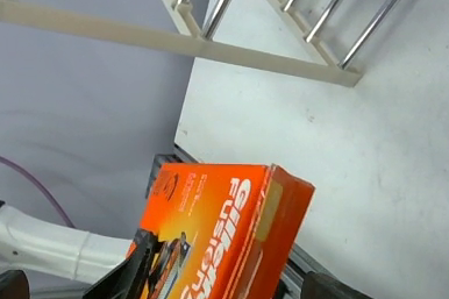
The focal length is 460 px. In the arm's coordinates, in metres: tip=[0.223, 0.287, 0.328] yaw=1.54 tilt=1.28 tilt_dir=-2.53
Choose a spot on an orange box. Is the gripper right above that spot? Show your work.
Orange box: at (226, 222)
Where the gripper would land: (233, 265)
Gap right in the image ~ -0.017 m
Gap up in the image ~ 0.014 m
Image right, in the arm's axes = (cos(yaw), sin(yaw)) = (cos(1.54), sin(1.54)) = (0.031, 1.000)
Image up, in the arm's axes = (-sin(yaw), cos(yaw)) = (-1.000, 0.031)
Move = gap right * image right + gap up * image up = -0.017 * (0.031, 1.000) + 0.014 * (-1.000, 0.031) = (-0.015, -0.017) m
New position = tip + move = (0.223, 0.287) + (-0.015, -0.017) = (0.208, 0.270) m
Distance to move = sqrt((-0.015)**2 + (-0.017)**2) = 0.023 m
Lined up (within 0.02 m)? 0.023 >= 0.02, so no
